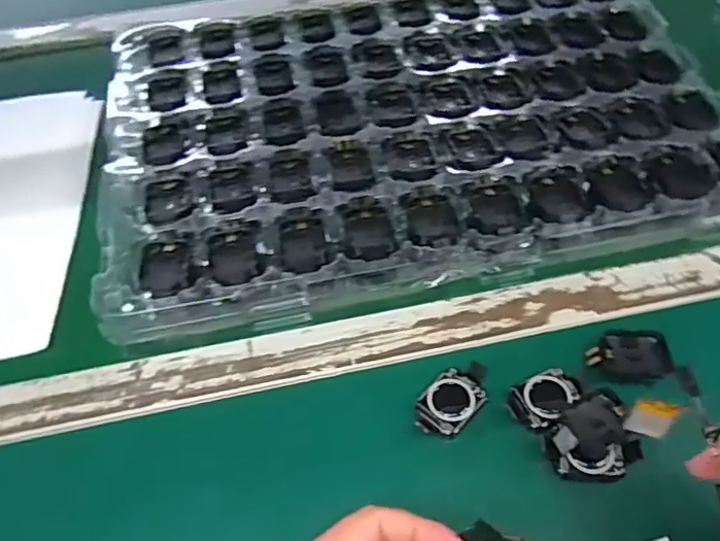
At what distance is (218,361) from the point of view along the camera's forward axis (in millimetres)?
394

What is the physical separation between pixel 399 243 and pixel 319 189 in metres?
0.078

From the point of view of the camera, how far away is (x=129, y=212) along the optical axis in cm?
44.2

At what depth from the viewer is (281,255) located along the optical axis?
0.408 metres

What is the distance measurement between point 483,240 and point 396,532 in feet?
0.718

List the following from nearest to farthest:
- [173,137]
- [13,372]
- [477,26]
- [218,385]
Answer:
[218,385] → [13,372] → [173,137] → [477,26]

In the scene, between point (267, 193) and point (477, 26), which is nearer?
point (267, 193)

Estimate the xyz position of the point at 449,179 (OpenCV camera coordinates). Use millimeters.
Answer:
(67, -66, 443)

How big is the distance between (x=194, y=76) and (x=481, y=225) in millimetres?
298

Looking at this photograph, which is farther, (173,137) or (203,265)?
(173,137)

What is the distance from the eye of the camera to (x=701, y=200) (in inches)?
16.56

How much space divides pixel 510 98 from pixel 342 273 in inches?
8.62

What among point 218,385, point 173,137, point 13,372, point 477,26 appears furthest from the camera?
point 477,26

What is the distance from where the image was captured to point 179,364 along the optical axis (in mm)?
394

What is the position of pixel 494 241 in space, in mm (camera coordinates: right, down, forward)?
(94, -20, 410)

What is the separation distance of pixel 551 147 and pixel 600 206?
0.067 meters

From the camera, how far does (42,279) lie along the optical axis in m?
0.513

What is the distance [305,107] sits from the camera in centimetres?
50.8

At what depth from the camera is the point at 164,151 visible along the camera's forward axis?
0.483 meters

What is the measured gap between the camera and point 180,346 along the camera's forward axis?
415 millimetres

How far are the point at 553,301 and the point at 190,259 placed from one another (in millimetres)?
250

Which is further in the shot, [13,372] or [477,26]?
[477,26]

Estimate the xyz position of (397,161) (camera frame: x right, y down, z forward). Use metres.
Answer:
(0.029, -0.082, 0.457)
